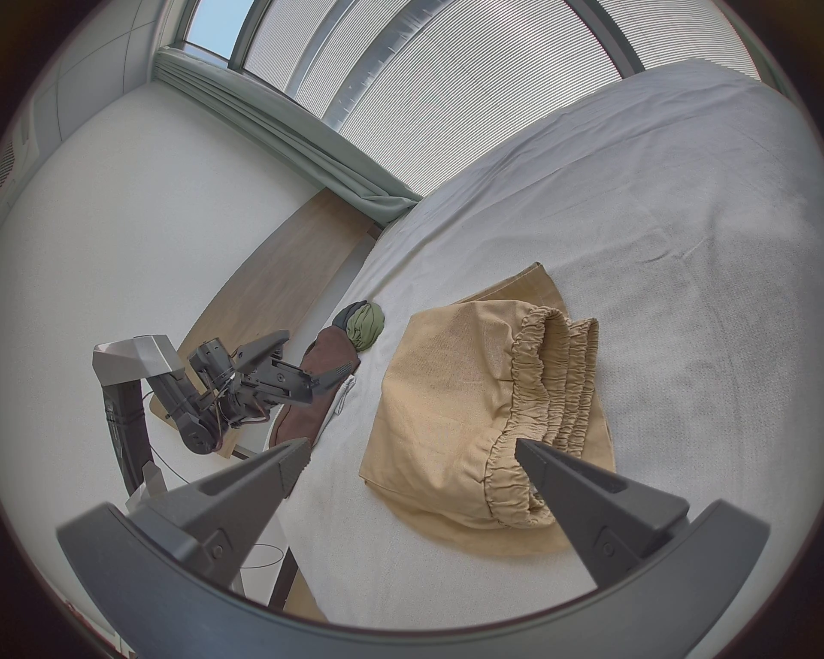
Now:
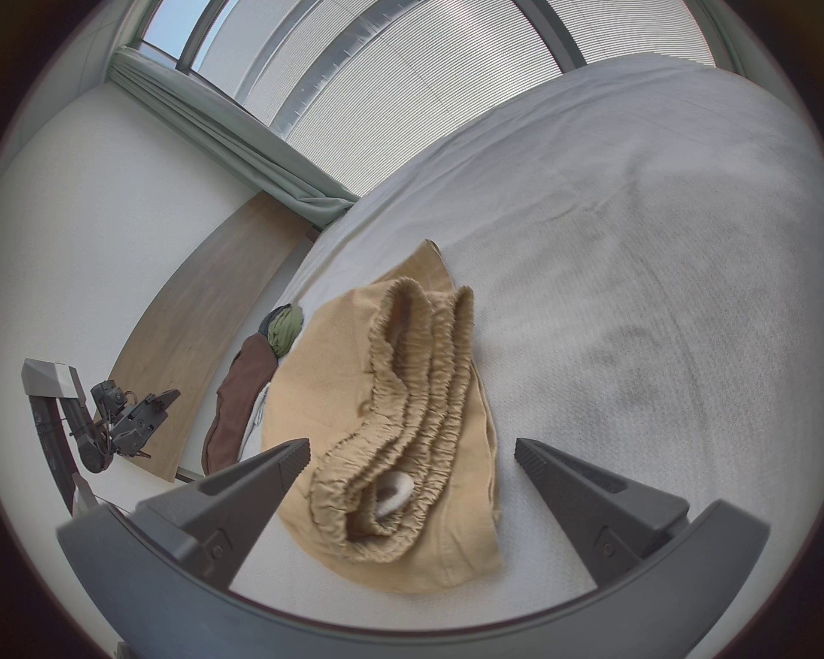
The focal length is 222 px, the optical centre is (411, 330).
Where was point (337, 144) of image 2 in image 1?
[401, 144]
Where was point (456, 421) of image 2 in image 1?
[585, 422]
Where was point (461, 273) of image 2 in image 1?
[571, 297]
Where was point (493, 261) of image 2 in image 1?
[600, 292]
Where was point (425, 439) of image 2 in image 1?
[564, 435]
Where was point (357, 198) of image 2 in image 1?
[420, 197]
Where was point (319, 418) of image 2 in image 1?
[446, 416]
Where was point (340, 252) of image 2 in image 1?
[416, 254]
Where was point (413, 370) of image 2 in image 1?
[551, 381]
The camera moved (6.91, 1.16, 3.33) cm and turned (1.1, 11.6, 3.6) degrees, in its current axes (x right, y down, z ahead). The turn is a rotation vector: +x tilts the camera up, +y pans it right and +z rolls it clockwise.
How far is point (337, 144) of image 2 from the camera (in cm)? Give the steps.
Match in image 1: (401, 144)
Lens distortion: too large to triangulate
Depth by eye ≈ 90.1 cm
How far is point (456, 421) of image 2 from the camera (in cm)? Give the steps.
Match in image 1: (585, 422)
Lens distortion: too large to triangulate
Depth by eye ≈ 10.5 cm
